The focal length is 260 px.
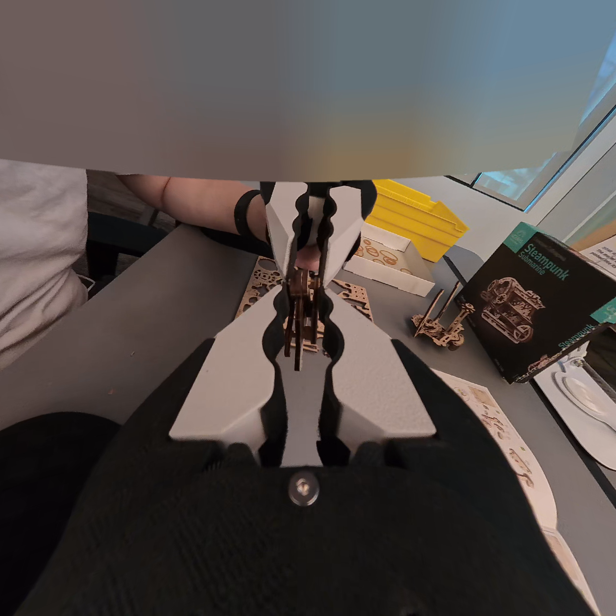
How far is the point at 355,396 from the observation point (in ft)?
0.24

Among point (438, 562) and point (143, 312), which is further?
point (143, 312)

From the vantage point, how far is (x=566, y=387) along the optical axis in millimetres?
406

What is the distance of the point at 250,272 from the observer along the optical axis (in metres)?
0.36

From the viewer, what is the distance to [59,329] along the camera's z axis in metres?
0.22

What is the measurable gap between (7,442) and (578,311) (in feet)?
1.72

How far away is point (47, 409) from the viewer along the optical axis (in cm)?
17.5

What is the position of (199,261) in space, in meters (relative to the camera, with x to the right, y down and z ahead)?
(-0.145, -0.061, 0.344)

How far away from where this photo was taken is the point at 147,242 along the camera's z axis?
0.50 metres

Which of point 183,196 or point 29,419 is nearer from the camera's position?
point 29,419

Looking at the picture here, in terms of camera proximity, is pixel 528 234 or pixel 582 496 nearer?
pixel 582 496

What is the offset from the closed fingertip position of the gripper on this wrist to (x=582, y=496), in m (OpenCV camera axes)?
(0.291, 0.212, 0.119)

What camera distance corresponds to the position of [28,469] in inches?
5.42

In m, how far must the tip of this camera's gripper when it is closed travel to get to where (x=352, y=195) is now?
0.09

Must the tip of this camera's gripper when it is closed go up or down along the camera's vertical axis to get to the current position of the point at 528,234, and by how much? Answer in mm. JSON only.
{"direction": "up", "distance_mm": 101}

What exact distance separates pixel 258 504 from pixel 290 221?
0.15 m

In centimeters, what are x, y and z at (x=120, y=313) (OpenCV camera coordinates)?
(-18.0, 0.5, 24.8)

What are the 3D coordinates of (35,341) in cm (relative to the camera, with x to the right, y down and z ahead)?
(-27.2, 3.4, 25.8)

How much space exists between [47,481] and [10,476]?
1.7 cm

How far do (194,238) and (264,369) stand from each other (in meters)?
0.36

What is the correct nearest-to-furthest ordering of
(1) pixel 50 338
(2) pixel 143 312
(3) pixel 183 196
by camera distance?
(1) pixel 50 338 → (2) pixel 143 312 → (3) pixel 183 196

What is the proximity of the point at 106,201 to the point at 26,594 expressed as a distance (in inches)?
80.86

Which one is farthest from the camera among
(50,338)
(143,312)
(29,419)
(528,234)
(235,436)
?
(528,234)

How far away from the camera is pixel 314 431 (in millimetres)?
227

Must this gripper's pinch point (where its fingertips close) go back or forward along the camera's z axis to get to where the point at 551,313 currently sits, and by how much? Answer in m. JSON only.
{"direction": "forward", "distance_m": 0.186}

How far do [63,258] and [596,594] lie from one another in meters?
0.56

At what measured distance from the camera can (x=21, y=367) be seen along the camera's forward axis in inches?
7.40
